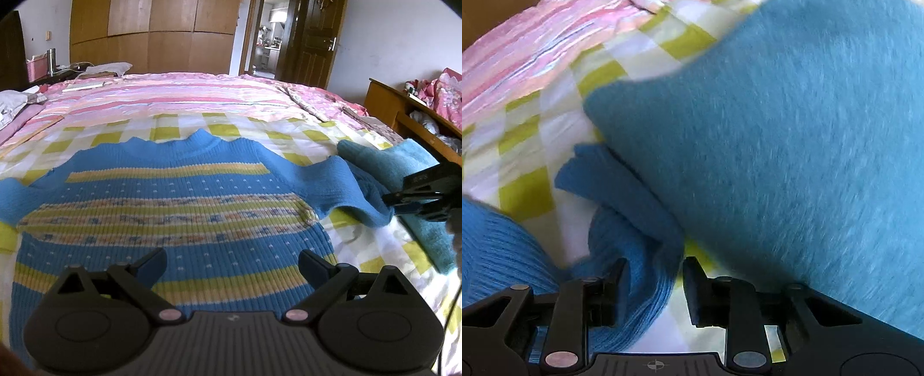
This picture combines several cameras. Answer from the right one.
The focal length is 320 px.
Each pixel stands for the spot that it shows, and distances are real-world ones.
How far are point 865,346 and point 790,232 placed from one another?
0.189ft

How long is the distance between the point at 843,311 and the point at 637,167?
0.133m

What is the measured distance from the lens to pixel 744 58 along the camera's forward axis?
163 millimetres

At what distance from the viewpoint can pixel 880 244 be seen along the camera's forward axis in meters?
0.098

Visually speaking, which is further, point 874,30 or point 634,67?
point 634,67

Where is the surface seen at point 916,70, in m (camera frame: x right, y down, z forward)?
(0.110, -0.055, 0.119)

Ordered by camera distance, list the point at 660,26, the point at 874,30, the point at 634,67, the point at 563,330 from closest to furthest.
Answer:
1. the point at 563,330
2. the point at 874,30
3. the point at 634,67
4. the point at 660,26

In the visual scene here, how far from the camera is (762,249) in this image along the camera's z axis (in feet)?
0.386

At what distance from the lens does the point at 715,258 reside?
0.461 feet

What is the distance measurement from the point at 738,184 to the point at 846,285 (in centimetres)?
5.8

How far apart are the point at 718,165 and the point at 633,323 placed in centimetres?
8.3

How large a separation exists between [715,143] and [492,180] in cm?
24.9

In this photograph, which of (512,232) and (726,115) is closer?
(726,115)

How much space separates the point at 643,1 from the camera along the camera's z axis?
459mm

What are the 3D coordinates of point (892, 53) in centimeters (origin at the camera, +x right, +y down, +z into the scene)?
(10.1, -6.5, 12.6)

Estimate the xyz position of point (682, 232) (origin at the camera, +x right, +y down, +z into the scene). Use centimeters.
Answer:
(-0.5, 2.1, 15.2)

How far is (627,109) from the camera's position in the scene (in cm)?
18.8

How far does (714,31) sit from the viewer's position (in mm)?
334

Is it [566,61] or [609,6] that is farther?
[609,6]

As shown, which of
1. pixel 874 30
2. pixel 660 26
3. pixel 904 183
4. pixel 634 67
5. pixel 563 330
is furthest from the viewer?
pixel 660 26

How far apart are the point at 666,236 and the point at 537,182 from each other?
16.6cm

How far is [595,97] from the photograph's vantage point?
23.1 centimetres

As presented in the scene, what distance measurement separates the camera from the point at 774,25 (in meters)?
0.182
